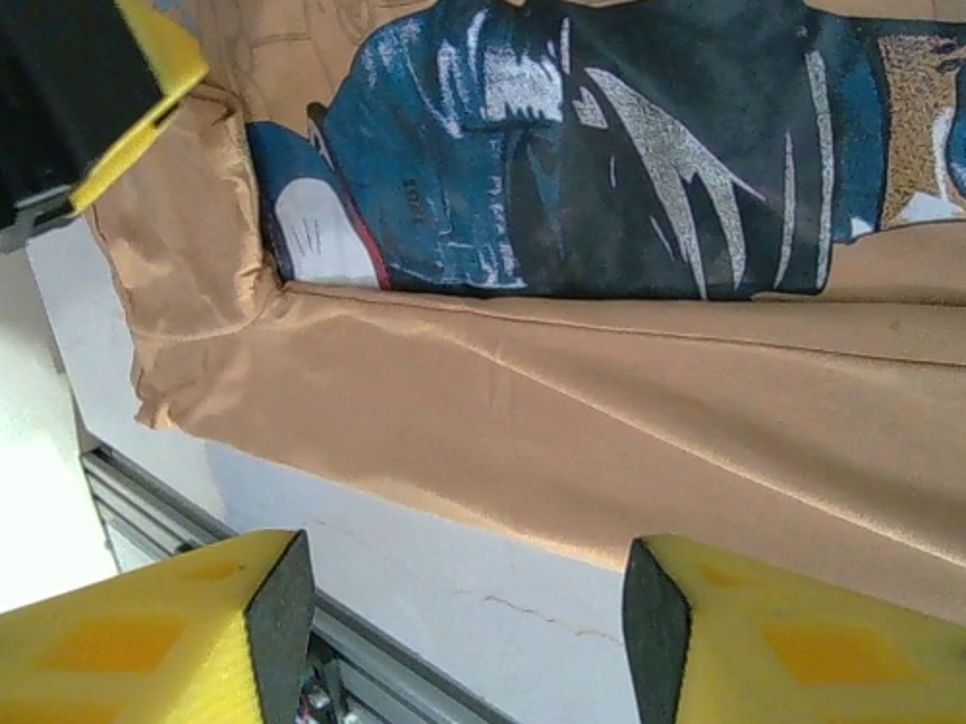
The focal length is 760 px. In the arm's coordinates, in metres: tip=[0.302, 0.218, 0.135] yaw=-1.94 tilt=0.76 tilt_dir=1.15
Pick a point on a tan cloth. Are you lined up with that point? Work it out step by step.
Tan cloth: at (872, 435)
Where the gripper would land if lowered vertically: (829, 284)
Error right in the picture ≈ 0.017 m
Error up in the picture ≈ -0.034 m
Picture right, in the arm's axes = (cos(yaw), sin(yaw)) = (cos(-1.94), sin(-1.94)) = (-0.361, -0.933)
Picture up, in the arm's axes = (-sin(yaw), cos(yaw)) = (0.933, -0.361)
Move = error right × picture right + error up × picture up = 0.017 × (-0.361, -0.933) + (-0.034) × (0.933, -0.361) = (-0.038, -0.004) m
Target = tip + move = (0.302, 0.218) + (-0.038, -0.004) = (0.264, 0.214) m
Length of the move = √((-0.038)² + (-0.004)²) = 0.038 m
Lined up (within 0.02 m)? 0.038 ≥ 0.02, so no
